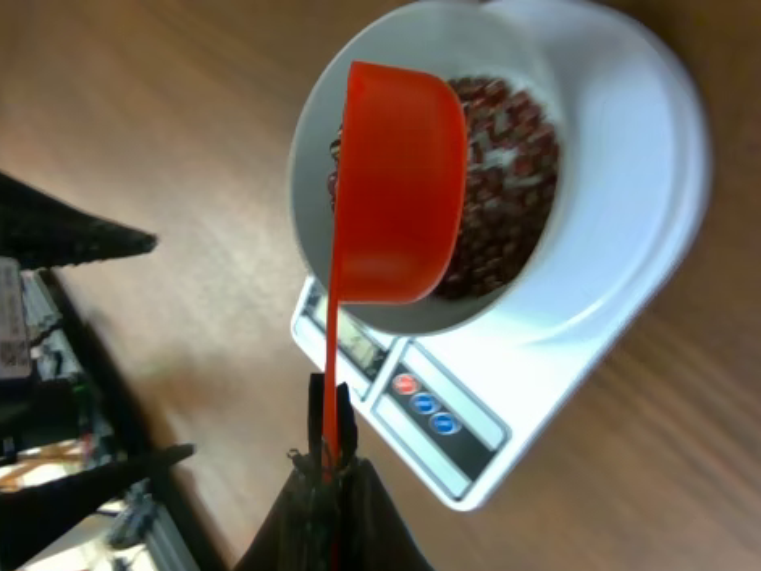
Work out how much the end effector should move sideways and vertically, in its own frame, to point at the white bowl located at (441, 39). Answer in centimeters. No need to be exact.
Move the gripper 4 cm to the right and 8 cm up.
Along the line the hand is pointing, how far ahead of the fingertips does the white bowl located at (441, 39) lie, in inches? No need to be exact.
6 in or so.
